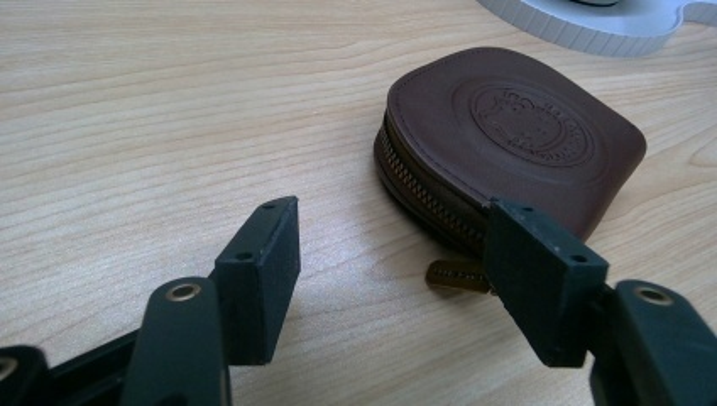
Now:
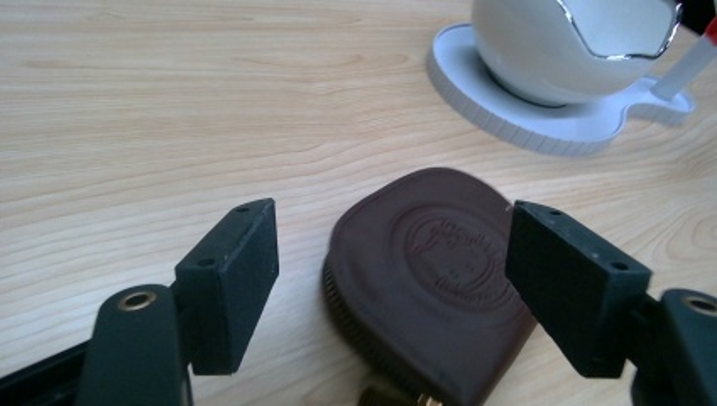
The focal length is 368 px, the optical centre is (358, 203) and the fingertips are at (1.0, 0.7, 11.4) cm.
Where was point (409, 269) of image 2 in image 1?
[478, 129]
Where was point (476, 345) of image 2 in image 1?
[561, 198]
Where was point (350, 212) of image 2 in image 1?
[404, 79]
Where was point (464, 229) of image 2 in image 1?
[528, 99]
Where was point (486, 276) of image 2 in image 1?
[560, 139]
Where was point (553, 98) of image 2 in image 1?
out of view
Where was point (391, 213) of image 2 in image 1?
[447, 83]
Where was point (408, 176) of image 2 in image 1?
[459, 53]
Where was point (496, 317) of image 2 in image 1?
[579, 174]
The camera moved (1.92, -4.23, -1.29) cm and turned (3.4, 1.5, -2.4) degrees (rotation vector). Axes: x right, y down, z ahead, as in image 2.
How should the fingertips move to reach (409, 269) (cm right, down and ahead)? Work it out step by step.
Match in image 1: (478, 129)
Lens distortion: small
Corrected for the turn = (478, 129) rotated by (-3.4, -1.5, 2.4) degrees = (469, 157)
Parallax in y = 157 - 269 = -112 px
Pixels from centre = 157 - 203 = -46 px
Depth = (focal length × move down - pixels from centre × move ahead) / parallax = (368 × (-4.23) - (-46) × (-1.29)) / (-112) = (-1556.64 - 59.34) / (-112) = -1615.98 / (-112) = 14.4 cm
Right of the camera = (x - centre x) × depth / focal length = (409 - 358) × 14.4 / 368 = 2.0 cm
Down from the camera = (y - centre y) × depth / focal length = (269 - 203) × 14.4 / 368 = 2.6 cm
Offset = (right, down, depth) - fingertips = (2.0, 2.6, 14.4) - (1.0, 0.7, 11.4) = (1.0, 1.9, 3.0) cm
Would the fingertips close on that exact spot? no
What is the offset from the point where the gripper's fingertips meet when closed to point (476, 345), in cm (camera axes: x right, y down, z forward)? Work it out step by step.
Match in image 1: (561, 198)
Lens distortion: small
Corrected for the turn = (561, 198) rotated by (-3.4, -1.5, 2.4) degrees = (549, 228)
Parallax in y = 228 - 345 = -117 px
Pixels from centre = 228 - 203 = 25 px
Depth = (focal length × move down - pixels from centre × move ahead) / parallax = (368 × (-4.23) - 25 × (-1.29)) / (-117) = (-1556.64 - (-32.25)) / (-117) = -1524.39 / (-117) = 13.0 cm
Right of the camera = (x - centre x) × depth / focal length = (476 - 358) × 13.0 / 368 = 4.2 cm
Down from the camera = (y - centre y) × depth / focal length = (345 - 203) × 13.0 / 368 = 5.0 cm
Offset = (right, down, depth) - fingertips = (4.2, 5.0, 13.0) - (1.0, 0.7, 11.4) = (3.2, 4.3, 1.6) cm
Would the fingertips close on that exact spot? no
